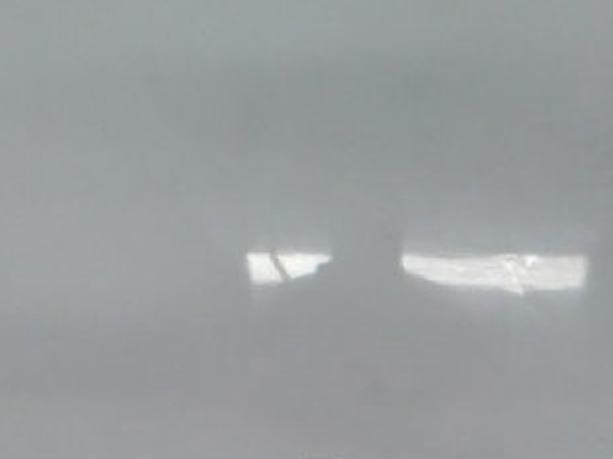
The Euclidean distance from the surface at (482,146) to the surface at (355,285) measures 55 mm.
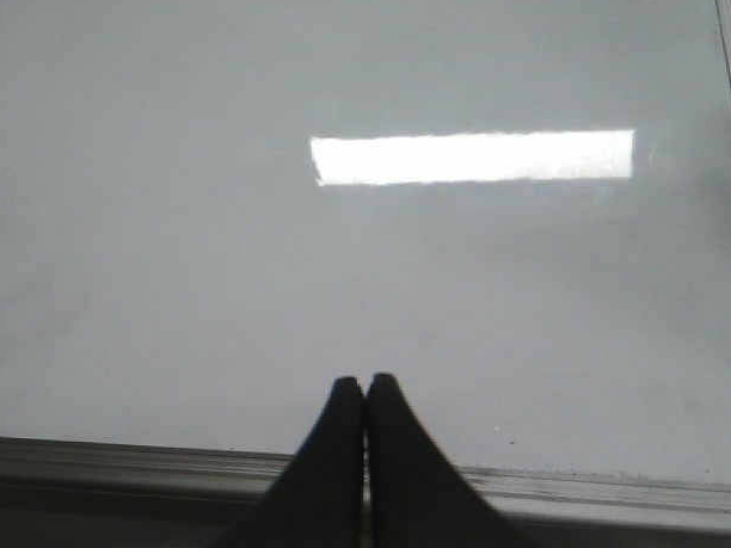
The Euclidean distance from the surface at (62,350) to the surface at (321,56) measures 206 mm.
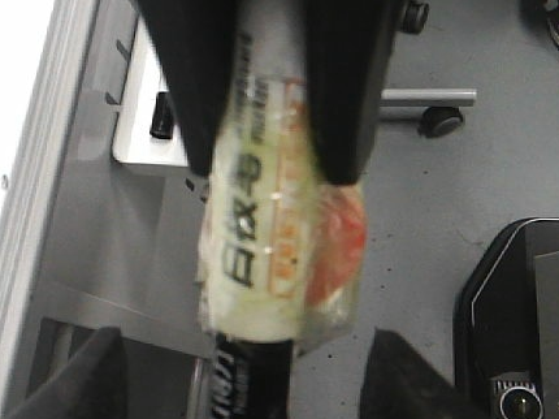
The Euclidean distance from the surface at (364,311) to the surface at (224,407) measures 981 mm.
